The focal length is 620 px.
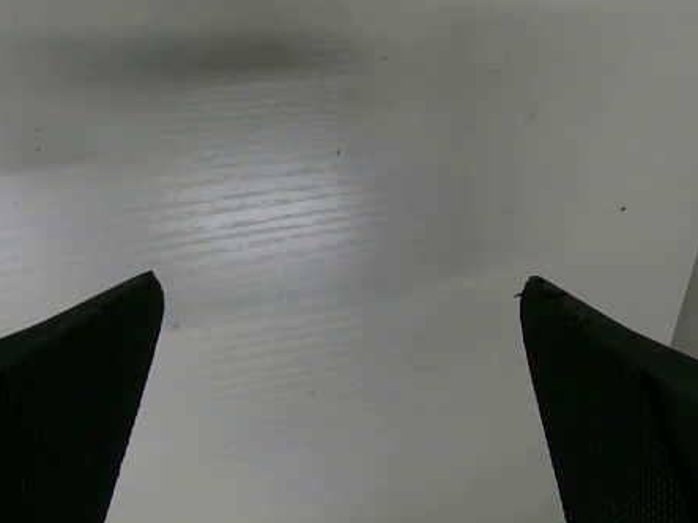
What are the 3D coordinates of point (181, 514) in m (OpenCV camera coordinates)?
(-0.066, 0.100, 0.254)

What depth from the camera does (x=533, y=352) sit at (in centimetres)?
13.9

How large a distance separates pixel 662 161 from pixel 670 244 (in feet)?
0.16

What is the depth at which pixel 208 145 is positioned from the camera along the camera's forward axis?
18.7 centimetres

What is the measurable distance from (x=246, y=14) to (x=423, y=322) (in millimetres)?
140

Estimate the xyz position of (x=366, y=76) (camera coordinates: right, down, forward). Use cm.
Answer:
(0.6, -6.0, 19.6)

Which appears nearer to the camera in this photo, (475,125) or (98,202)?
(98,202)

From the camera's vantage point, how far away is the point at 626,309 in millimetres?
307

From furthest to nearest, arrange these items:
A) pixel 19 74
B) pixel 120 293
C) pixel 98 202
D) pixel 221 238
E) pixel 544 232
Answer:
pixel 544 232, pixel 221 238, pixel 98 202, pixel 19 74, pixel 120 293

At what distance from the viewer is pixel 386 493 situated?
29.9 centimetres

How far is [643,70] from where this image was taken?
0.24 meters

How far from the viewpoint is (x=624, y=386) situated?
9.1 cm

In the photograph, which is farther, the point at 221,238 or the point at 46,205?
the point at 221,238

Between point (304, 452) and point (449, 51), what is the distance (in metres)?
0.17

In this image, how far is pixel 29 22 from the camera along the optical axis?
0.15m

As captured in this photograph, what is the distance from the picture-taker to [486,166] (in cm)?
23.2

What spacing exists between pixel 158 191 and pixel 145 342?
61mm

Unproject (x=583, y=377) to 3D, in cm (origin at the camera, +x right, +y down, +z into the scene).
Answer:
(4.0, 2.0, 10.7)

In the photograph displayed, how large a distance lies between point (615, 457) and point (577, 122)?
0.574ft

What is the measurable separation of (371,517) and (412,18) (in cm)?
22.8

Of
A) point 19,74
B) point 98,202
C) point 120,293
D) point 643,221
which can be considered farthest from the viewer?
point 643,221

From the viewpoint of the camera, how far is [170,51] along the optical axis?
0.17 meters
